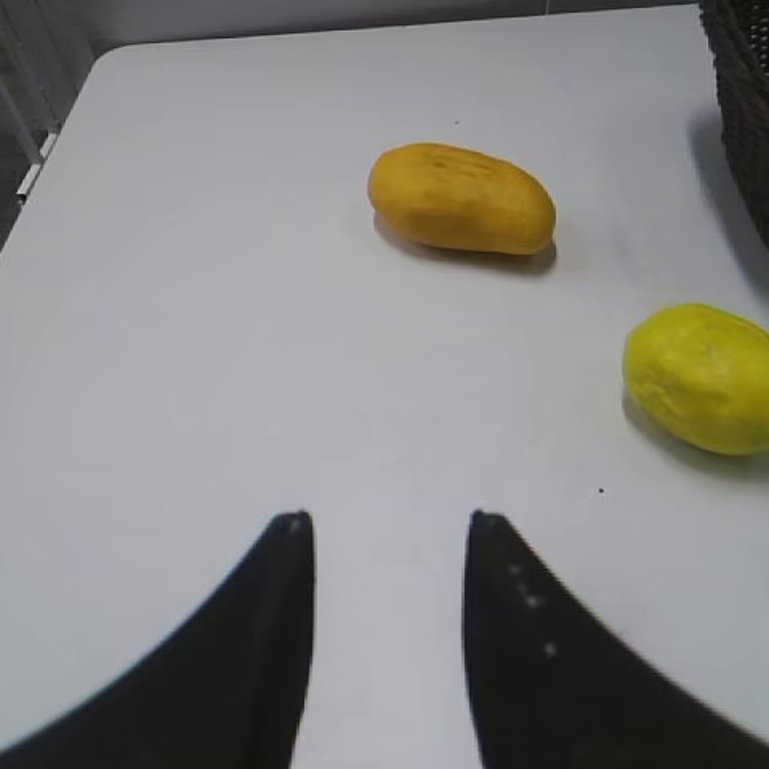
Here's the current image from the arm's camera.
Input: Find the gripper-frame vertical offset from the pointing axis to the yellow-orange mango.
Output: 0.004 meters up
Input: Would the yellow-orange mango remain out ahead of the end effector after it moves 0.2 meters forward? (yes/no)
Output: yes
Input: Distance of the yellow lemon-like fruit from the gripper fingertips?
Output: roughly 0.253 meters
